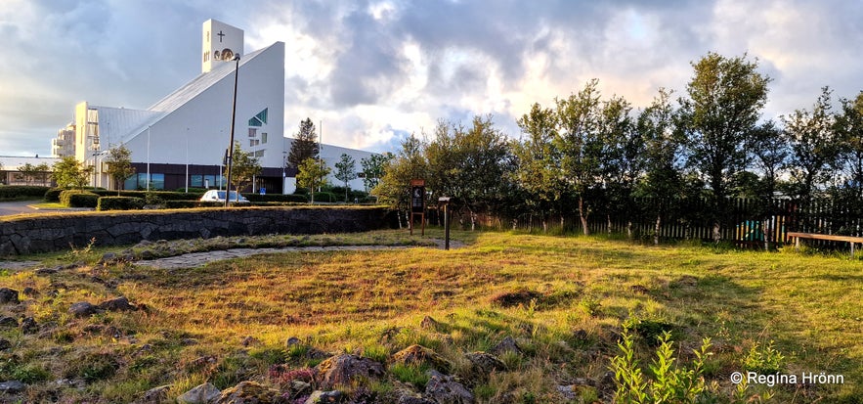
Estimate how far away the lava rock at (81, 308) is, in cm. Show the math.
Edge pixels: (68, 310), (97, 308)
True size ≈ 28.9 cm
Apparent size = √((97 - 68)² + (310 - 308)²) = 29 px
Focal length ≈ 480 px
Distance from the camera = focal length · true size / apparent size = 480 · 28.9 / 29 = 478.3 cm
